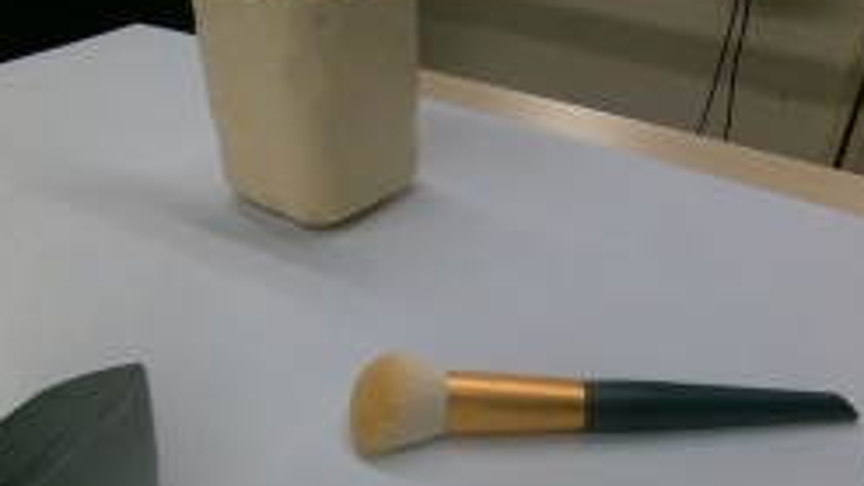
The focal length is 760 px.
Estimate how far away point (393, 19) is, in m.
0.33
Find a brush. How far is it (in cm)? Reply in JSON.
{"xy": [414, 403], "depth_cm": 24.3}
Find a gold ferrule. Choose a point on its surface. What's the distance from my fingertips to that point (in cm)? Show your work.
Where the fingertips would meet: at (506, 385), depth ≈ 11.2 cm
Gold ferrule: at (501, 403), depth ≈ 25.0 cm
Ahead = object depth − fingertip depth = 25.0 − 11.2 = 13.8 cm
Right of the fingertips ≈ 0.9 cm
Down from the fingertips ≈ 1.4 cm
Straight-line distance = √(ahead² + right² + down²) = √(13.8² + 0.9² + 1.4²) = 13.9 cm
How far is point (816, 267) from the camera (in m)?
0.34
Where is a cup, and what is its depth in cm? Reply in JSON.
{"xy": [309, 40], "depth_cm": 30.7}
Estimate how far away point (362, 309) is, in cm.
31.6
